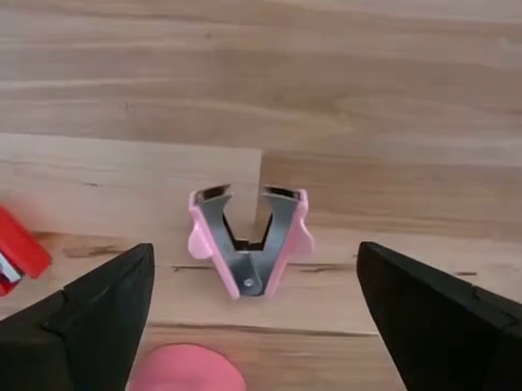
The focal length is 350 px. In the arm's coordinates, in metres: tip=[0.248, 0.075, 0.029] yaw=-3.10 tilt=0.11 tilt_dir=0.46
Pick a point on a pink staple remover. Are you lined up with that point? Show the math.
Pink staple remover: pixel (249, 262)
Spot straight below the gripper: (264, 212)
Gap right in the picture ≈ -0.005 m
Gap up in the picture ≈ -0.021 m
Picture right, in the arm's axes = (cos(yaw), sin(yaw)) = (cos(-3.10), sin(-3.10)) = (-0.999, -0.042)
Picture up, in the arm's axes = (-sin(yaw), cos(yaw)) = (0.042, -0.999)
Move = gap right × picture right + gap up × picture up = -0.005 × (-0.999, -0.042) + (-0.021) × (0.042, -0.999) = (0.004, 0.021) m
New position = tip + move = (0.248, 0.075) + (0.004, 0.021) = (0.252, 0.096) m
Length of the move = √(0.004² + 0.021²) = 0.021 m
Lined up (within 0.02 m)? 0.021 ≥ 0.02, so no
